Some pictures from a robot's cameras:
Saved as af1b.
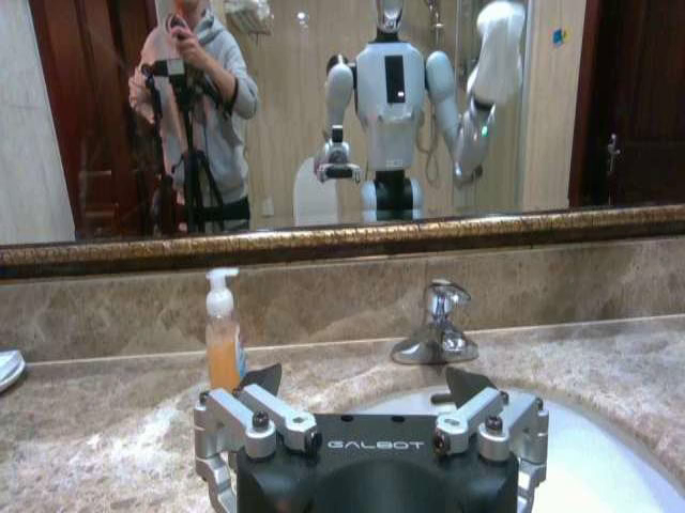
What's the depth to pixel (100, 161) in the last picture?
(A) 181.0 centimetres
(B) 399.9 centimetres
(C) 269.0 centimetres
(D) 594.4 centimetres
(A)
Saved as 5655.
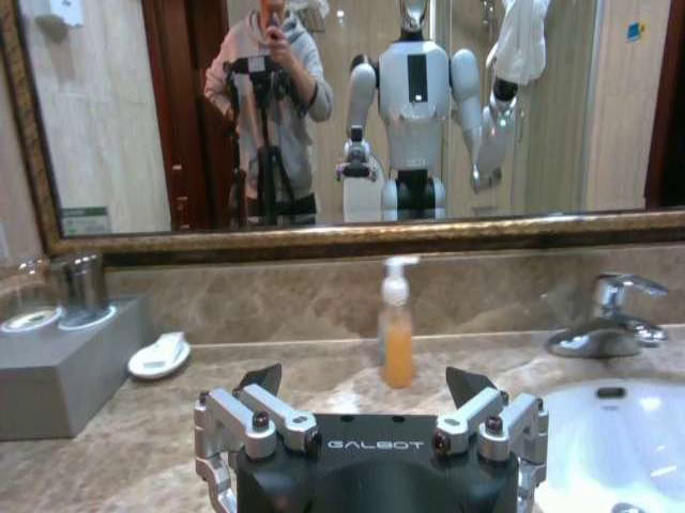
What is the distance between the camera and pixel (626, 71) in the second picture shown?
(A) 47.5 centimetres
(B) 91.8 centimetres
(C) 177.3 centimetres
(C)
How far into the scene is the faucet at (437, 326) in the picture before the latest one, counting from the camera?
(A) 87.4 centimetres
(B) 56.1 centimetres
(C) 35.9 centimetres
(B)
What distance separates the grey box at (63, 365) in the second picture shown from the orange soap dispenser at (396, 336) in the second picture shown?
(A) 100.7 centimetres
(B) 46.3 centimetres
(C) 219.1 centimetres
(B)
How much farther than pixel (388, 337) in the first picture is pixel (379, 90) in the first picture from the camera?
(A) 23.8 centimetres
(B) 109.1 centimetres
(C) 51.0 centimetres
(A)
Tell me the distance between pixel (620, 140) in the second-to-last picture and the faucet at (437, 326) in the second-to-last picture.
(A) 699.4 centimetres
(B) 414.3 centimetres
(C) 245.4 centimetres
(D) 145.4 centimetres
(D)
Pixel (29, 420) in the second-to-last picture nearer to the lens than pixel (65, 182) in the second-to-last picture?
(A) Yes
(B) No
(A)
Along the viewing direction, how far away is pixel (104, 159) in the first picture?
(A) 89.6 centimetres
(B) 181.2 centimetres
(B)
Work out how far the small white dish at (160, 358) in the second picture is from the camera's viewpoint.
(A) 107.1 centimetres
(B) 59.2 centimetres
(B)
